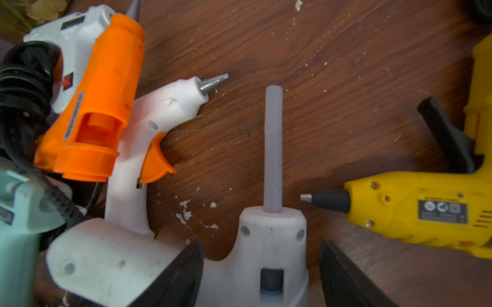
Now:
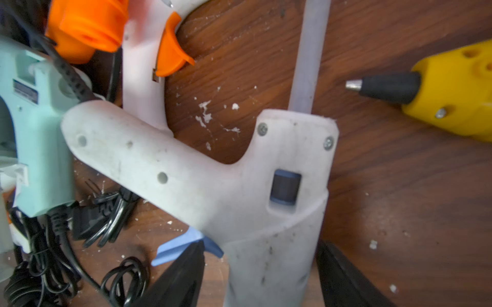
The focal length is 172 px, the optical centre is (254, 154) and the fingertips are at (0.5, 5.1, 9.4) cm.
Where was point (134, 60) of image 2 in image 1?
[121, 174]
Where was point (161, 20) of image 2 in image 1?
[147, 139]
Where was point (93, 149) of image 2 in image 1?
[82, 275]
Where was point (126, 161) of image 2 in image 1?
[118, 282]
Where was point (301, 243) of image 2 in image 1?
out of view
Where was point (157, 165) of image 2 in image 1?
[150, 281]
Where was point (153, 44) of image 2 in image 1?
[139, 158]
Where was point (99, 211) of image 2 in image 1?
out of view
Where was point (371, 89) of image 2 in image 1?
[319, 201]
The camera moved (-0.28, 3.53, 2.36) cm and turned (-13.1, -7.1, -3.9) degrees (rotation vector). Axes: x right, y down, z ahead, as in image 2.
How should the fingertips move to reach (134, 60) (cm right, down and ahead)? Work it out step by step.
Match in image 1: (121, 174)
Lens distortion: small, but non-square pixels can throw off triangulation
Depth by eye ≈ 12.2 cm
Right of the camera ≈ -8.6 cm
Down from the camera ≈ -6.2 cm
Offset = (right, down, depth) - fingertips = (-8.6, -6.2, 12.2) - (0.5, 5.1, 9.4) = (-9.1, -11.3, 2.8) cm
Between the fingers? no
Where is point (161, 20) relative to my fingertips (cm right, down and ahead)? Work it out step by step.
Match in image 1: (147, 139)
Lens distortion: small, but non-square pixels can throw off triangulation
Depth by eye ≈ 11.9 cm
Right of the camera ≈ -6.5 cm
Down from the camera ≈ -8.7 cm
Offset = (right, down, depth) - fingertips = (-6.5, -8.7, 11.9) - (0.5, 5.1, 9.4) = (-7.0, -13.8, 2.5) cm
Between the fingers? no
